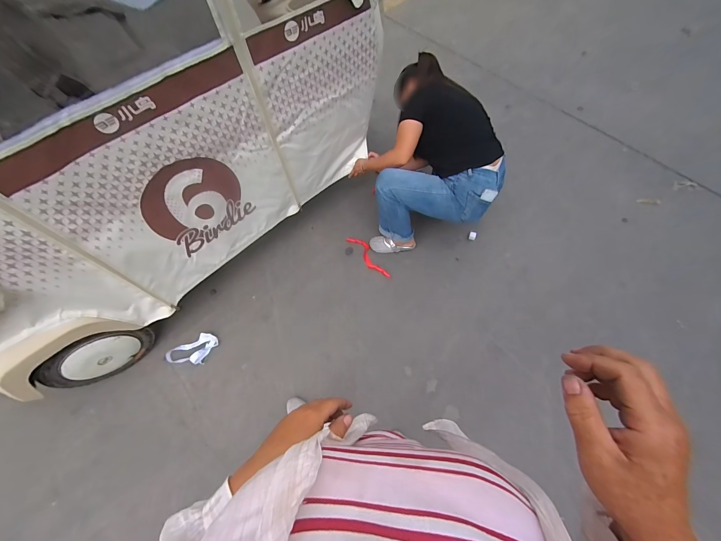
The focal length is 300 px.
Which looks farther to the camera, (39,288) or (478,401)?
(478,401)

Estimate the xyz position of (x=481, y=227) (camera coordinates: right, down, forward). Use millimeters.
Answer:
(643, -227, 1614)

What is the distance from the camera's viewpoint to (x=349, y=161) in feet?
5.118

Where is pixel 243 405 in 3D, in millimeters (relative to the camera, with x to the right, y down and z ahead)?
(-531, 618, 1384)

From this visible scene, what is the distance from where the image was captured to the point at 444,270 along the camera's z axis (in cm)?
158.2

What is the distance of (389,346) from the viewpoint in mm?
1453

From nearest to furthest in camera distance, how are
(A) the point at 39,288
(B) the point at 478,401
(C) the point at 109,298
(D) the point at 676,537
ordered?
(D) the point at 676,537, (A) the point at 39,288, (C) the point at 109,298, (B) the point at 478,401

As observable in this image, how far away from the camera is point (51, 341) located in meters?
1.062

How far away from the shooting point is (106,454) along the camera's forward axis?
1.289 metres

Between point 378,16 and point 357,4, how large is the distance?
0.143m

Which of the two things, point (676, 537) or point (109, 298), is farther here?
point (109, 298)

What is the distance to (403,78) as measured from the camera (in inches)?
58.46

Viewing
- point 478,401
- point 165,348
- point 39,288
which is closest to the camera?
point 39,288

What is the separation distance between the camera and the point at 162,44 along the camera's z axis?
1.413 m

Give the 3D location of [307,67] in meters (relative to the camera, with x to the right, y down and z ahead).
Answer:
(-0.186, -0.709, 1.058)

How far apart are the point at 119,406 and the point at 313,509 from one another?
1.657 m

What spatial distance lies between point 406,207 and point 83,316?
4.239 feet

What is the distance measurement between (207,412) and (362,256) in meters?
1.060

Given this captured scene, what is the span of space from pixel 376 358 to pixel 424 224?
74.6 centimetres

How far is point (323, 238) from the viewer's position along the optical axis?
1.708m

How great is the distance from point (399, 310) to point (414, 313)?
0.079 metres

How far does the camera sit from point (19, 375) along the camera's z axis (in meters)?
1.049

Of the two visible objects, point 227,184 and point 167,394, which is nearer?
point 227,184
